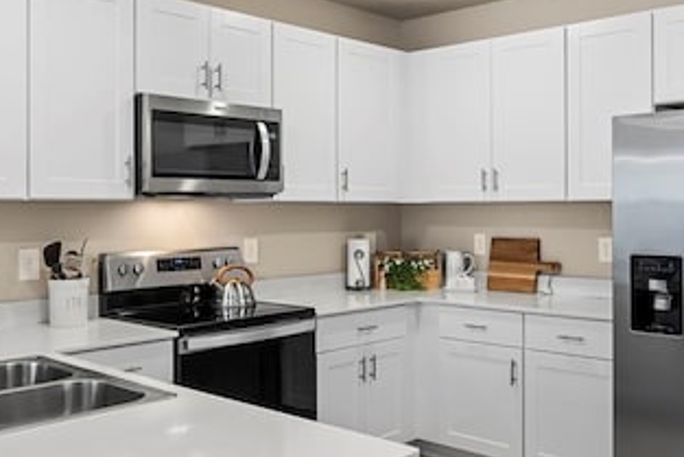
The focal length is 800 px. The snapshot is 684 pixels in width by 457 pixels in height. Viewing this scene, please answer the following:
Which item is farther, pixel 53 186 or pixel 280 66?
pixel 280 66

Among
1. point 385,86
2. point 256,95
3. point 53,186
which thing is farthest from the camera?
point 385,86

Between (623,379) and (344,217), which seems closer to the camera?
(623,379)

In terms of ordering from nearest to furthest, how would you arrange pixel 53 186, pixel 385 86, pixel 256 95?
pixel 53 186 → pixel 256 95 → pixel 385 86

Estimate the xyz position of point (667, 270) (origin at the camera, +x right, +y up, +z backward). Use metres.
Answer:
(1.27, -0.16, -3.06)

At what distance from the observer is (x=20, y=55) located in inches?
118

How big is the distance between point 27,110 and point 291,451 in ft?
6.46

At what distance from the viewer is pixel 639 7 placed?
13.0ft

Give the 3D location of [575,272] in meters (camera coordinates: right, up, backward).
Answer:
(1.25, -0.23, -4.21)

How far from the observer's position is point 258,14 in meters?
4.24

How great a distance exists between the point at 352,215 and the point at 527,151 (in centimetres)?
118

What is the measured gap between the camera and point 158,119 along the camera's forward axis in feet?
11.0

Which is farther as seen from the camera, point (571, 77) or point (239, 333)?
point (571, 77)

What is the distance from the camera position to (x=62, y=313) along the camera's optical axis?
326 centimetres

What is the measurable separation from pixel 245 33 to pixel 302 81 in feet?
1.36

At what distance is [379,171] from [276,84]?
866 millimetres

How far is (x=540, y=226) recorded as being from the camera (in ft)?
14.3

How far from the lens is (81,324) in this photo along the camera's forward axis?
10.8 feet

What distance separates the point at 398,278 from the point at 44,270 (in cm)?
196

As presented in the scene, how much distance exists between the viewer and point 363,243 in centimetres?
459

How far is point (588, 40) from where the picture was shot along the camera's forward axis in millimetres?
3820

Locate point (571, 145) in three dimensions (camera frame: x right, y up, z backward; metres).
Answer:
(1.14, 0.41, -3.90)

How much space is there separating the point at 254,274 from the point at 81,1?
1.64m
